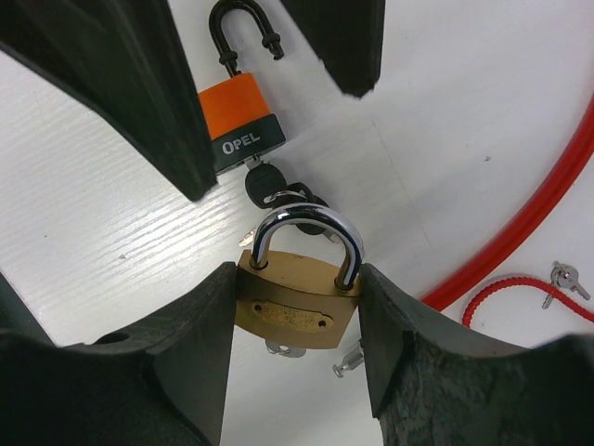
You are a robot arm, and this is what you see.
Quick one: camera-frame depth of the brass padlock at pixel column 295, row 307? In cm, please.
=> 13.6
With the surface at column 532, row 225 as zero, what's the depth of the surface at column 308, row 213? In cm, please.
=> -11.0
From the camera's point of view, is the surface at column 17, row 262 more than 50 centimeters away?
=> No
